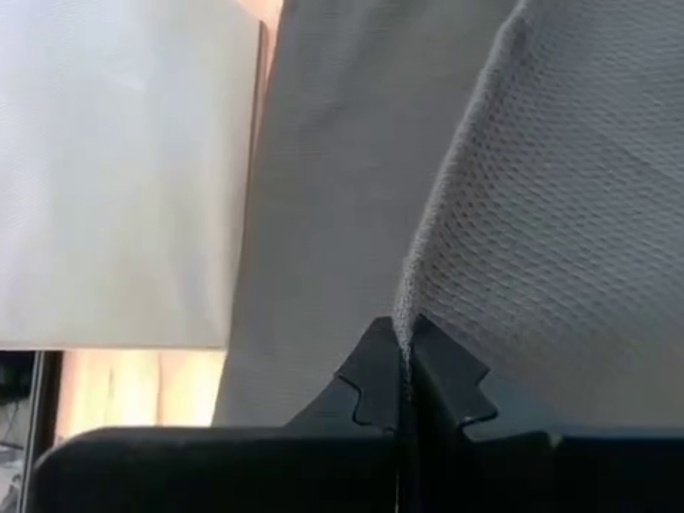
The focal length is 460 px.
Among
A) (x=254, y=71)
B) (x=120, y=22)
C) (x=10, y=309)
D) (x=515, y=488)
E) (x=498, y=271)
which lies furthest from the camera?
(x=254, y=71)

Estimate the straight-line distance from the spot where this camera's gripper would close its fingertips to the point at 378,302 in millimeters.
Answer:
179

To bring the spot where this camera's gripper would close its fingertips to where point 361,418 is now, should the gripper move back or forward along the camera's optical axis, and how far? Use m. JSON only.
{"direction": "back", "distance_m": 0.048}

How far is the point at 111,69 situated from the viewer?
0.938 feet

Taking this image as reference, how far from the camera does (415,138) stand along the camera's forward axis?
29.5cm

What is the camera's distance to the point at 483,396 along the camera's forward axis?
0.220ft

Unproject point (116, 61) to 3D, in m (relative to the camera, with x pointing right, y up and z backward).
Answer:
(-0.140, 0.121, -0.288)

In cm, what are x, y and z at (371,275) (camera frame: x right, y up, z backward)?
(1.9, -1.2, -29.5)

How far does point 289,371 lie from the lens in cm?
31.4

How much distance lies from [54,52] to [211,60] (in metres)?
0.121

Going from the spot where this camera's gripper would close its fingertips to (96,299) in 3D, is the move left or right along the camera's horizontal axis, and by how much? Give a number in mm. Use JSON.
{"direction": "left", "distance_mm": 151}

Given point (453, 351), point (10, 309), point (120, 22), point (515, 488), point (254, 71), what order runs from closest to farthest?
point (515, 488)
point (453, 351)
point (10, 309)
point (120, 22)
point (254, 71)

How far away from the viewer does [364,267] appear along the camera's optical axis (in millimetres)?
299

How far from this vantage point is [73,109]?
0.859 ft

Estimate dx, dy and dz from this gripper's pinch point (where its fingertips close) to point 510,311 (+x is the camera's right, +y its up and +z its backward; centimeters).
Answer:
(3.4, 0.5, -1.7)

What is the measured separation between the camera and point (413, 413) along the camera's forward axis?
0.082 meters

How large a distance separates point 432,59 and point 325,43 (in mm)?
98

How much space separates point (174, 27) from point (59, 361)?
37.5 cm

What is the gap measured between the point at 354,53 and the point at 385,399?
0.319 m

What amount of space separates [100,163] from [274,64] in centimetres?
17.2

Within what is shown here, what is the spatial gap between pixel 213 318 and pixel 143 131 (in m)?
0.133

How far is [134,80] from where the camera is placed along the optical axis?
0.298 metres

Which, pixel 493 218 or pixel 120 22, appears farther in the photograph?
pixel 120 22

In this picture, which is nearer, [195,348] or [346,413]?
[346,413]

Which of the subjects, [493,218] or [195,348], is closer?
[493,218]

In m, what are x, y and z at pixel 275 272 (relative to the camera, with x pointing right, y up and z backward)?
(-0.049, -0.012, -0.341)

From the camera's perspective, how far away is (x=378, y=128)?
313 millimetres
